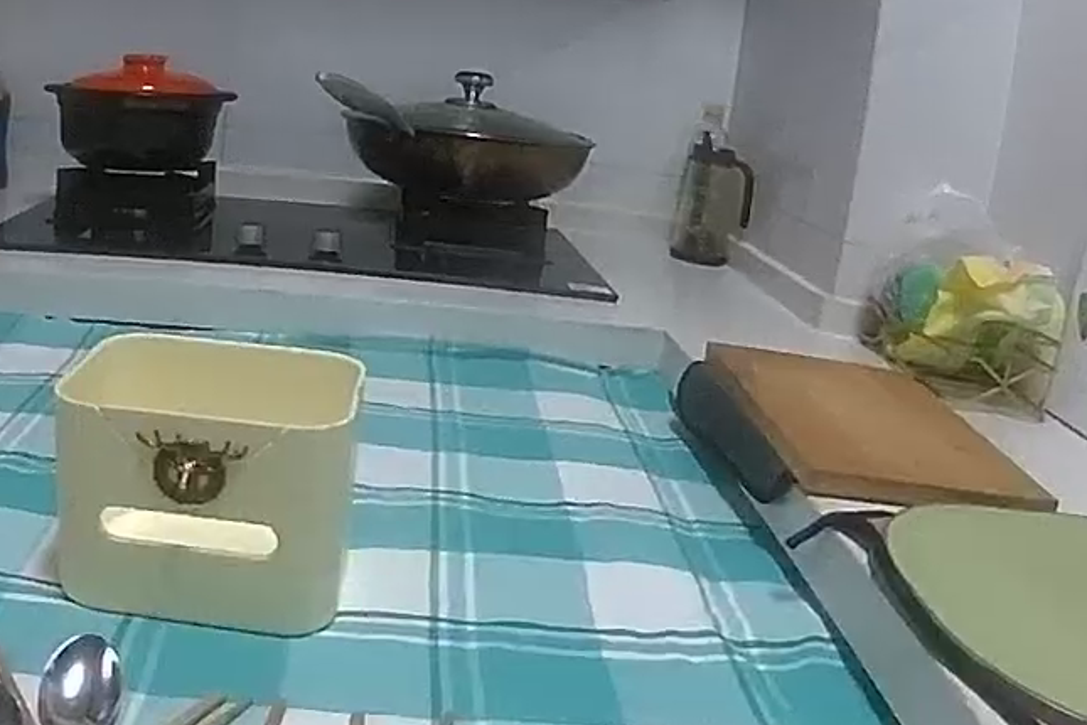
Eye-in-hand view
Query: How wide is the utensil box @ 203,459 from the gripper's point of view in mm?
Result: 158 mm
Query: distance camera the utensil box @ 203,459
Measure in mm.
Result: 520 mm
